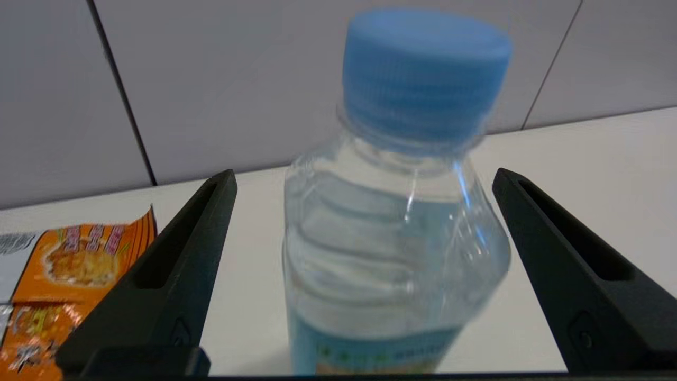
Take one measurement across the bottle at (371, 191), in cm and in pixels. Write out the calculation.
Real size ≈ 18.2 cm
Endpoints: (284, 191), (483, 192)
Apparent size = √((483 − 284)² + (192 − 191)²) = 199 px
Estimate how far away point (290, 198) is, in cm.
28.9
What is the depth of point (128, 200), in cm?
27.2
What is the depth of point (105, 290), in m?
0.181
